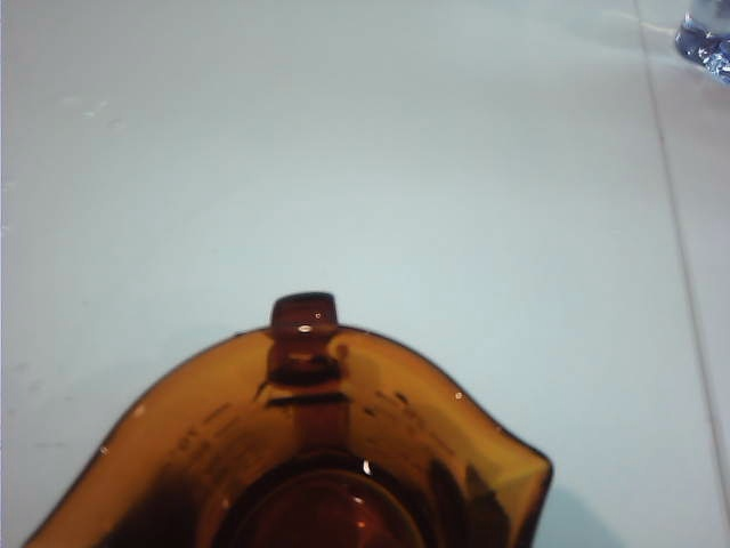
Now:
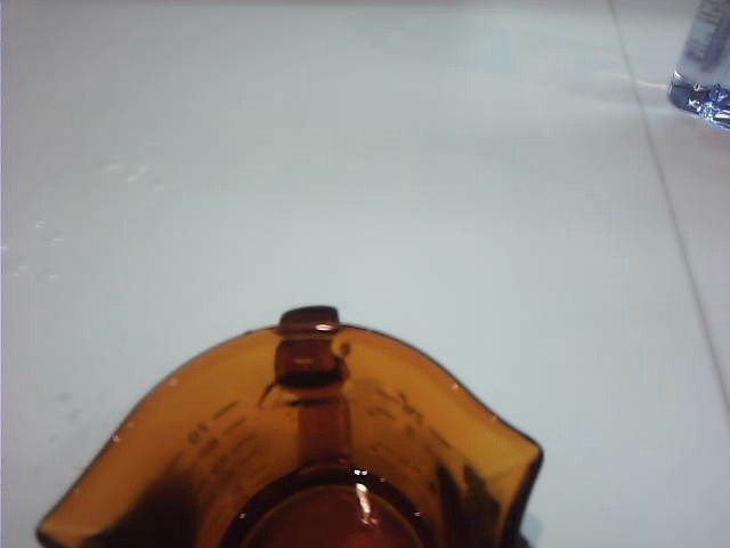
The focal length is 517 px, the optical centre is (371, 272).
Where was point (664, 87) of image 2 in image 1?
[672, 32]
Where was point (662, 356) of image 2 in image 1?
[646, 338]
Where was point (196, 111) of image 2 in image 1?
[161, 34]
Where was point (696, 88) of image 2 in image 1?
[706, 35]
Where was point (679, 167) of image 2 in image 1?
[680, 127]
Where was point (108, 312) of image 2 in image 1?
[68, 271]
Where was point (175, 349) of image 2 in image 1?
[142, 317]
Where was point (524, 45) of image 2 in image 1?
out of view
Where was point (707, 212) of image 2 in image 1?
[705, 181]
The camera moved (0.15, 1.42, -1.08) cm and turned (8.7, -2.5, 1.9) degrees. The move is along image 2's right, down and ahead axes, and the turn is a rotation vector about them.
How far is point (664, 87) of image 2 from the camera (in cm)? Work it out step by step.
Match in image 1: (672, 32)
Lens distortion: small
With the camera's turn undone = (672, 32) rotated by (-8.7, 2.5, -1.9) degrees = (678, 107)
Disparity in y = 107 - 87 = 20 px
Pixels from centre = 107 - 272 = -165 px
Depth = (focal length * move down - pixels from centre * move ahead) / disparity = (517 * 1.42 - (-165) * (-1.08)) / 20 = (734.14 - 178.2) / 20 = 555.94 / 20 = 27.8 cm
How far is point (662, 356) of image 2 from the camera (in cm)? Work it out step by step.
Match in image 1: (646, 338)
Lens distortion: small
With the camera's turn undone = (646, 338) rotated by (-8.7, 2.5, -1.9) degrees = (688, 413)
Disparity in y = 413 - 356 = 57 px
Pixels from centre = 413 - 272 = 141 px
Depth = (focal length * move down - pixels from centre * move ahead) / disparity = (517 * 1.42 - 141 * (-1.08)) / 57 = (734.14 - (-152.28)) / 57 = 886.42 / 57 = 15.6 cm
